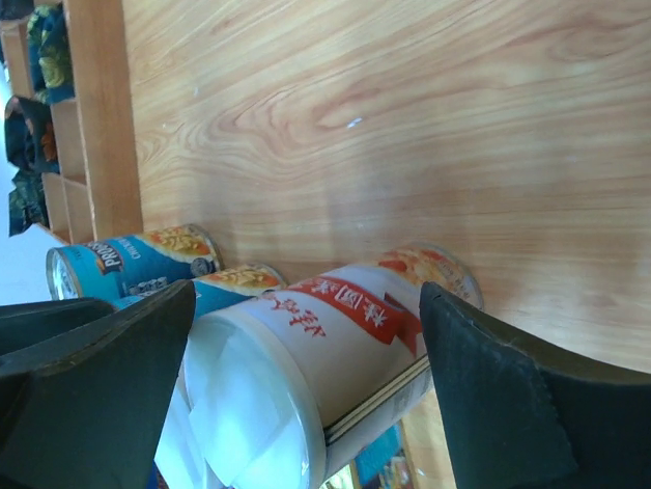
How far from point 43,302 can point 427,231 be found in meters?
0.177

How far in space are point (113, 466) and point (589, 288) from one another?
17.1 cm

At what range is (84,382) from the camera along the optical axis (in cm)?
8.3

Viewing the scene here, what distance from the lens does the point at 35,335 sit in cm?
16.3

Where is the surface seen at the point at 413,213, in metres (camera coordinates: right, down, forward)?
(0.045, -0.016, 0.207)

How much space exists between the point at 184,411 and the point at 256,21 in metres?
0.233

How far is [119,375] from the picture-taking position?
0.320ft

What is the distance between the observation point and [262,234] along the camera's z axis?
0.971 ft

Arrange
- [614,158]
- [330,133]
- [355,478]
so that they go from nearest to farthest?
[614,158]
[355,478]
[330,133]

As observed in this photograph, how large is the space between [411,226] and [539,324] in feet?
0.243

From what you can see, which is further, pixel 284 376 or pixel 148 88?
pixel 148 88

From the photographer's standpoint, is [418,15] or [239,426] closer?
[239,426]

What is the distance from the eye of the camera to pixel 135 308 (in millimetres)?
114

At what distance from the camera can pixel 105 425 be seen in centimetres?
9.2

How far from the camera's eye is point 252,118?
280 millimetres

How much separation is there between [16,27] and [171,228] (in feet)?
1.086

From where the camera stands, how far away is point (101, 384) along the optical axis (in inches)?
3.52

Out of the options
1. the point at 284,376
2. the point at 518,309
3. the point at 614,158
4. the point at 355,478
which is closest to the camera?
the point at 284,376

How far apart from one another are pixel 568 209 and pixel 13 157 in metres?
0.570

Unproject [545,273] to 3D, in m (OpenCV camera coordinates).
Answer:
(0.093, 0.012, 0.169)

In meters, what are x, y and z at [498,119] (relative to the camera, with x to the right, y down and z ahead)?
(0.074, -0.053, 0.170)

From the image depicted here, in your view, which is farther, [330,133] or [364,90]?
[330,133]

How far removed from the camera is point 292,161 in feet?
0.853
